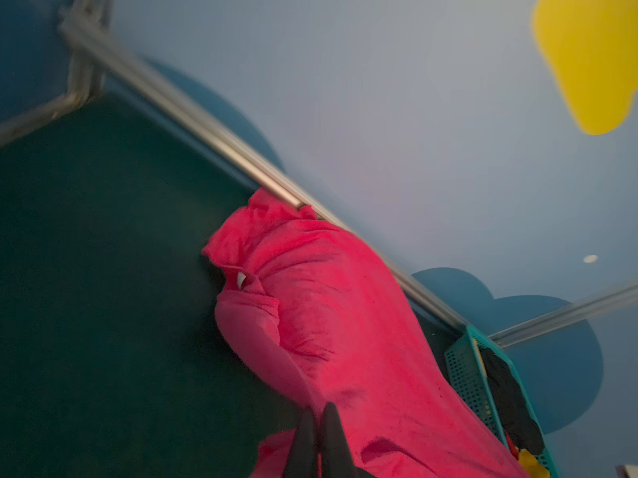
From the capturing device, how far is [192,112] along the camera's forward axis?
0.469 meters

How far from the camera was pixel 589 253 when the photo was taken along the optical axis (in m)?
0.636

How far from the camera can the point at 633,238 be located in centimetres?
59.8

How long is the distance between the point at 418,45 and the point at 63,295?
1.805ft

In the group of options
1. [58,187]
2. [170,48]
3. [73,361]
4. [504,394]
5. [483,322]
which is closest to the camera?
[73,361]

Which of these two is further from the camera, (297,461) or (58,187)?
(58,187)

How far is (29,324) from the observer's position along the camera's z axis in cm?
25.4

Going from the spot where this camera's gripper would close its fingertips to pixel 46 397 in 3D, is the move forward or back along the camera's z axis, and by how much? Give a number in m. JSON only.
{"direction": "forward", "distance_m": 0.143}

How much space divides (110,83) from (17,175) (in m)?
0.232

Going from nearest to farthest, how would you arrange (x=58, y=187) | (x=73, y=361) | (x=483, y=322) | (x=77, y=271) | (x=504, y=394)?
(x=73, y=361), (x=77, y=271), (x=58, y=187), (x=504, y=394), (x=483, y=322)

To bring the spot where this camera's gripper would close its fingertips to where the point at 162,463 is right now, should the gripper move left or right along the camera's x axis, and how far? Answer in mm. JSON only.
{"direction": "left", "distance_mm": 158}

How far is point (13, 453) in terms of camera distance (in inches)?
8.08

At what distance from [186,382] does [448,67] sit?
0.557 m

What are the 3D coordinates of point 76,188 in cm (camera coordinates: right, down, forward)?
(-31.6, -6.1, 35.2)

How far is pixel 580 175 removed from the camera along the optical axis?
20.47 inches

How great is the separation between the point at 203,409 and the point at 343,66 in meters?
0.497

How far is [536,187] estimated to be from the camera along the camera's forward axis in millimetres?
544

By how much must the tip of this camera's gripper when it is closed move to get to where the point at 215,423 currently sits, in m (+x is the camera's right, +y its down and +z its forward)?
(-0.122, 0.149, 0.216)

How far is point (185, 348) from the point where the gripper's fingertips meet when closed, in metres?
0.301

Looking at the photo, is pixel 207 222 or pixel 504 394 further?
pixel 504 394

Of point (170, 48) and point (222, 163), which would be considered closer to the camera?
point (170, 48)

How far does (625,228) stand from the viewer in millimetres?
584

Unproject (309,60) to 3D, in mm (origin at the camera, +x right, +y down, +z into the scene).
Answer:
(-15, -262, 443)

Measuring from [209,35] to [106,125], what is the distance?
20.7 cm

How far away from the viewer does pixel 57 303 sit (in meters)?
0.275

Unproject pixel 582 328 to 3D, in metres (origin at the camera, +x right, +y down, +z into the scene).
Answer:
(0.715, 0.226, 0.716)

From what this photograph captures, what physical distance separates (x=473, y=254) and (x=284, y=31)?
59.6 cm
